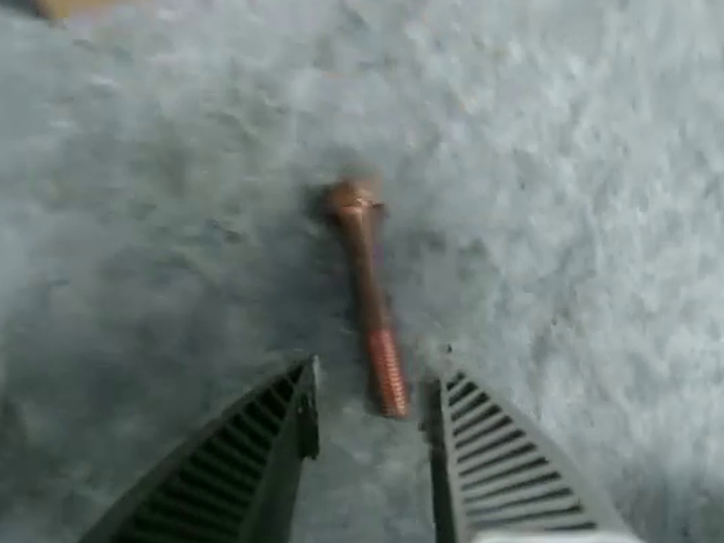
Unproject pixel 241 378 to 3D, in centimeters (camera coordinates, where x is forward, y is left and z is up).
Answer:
(17.7, 3.5, -3.2)

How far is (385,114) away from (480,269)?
0.191ft

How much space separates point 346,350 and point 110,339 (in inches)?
2.70

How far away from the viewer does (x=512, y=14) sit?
0.690 ft

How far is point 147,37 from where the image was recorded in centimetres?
19.2

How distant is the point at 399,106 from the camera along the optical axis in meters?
0.198

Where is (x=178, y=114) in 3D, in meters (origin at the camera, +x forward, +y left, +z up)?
(0.188, 0.056, 0.048)

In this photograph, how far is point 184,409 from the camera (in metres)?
0.174

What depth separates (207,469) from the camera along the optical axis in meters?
0.096

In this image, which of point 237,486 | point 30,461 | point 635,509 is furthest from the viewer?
point 635,509

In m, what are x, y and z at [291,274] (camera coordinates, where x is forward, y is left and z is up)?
(0.184, 0.022, -0.001)

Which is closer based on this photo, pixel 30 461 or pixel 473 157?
pixel 30 461

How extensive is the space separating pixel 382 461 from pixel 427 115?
109 millimetres

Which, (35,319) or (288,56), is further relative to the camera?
(288,56)

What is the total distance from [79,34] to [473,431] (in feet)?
0.554

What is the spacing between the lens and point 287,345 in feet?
0.593

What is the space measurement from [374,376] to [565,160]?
0.095 m

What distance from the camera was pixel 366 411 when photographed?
181 millimetres

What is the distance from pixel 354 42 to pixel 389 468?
13.5 cm

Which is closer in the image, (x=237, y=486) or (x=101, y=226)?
(x=237, y=486)

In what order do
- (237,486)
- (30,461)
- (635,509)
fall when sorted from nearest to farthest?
1. (237,486)
2. (30,461)
3. (635,509)

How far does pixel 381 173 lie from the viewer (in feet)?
0.634

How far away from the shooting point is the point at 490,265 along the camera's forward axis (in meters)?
0.193
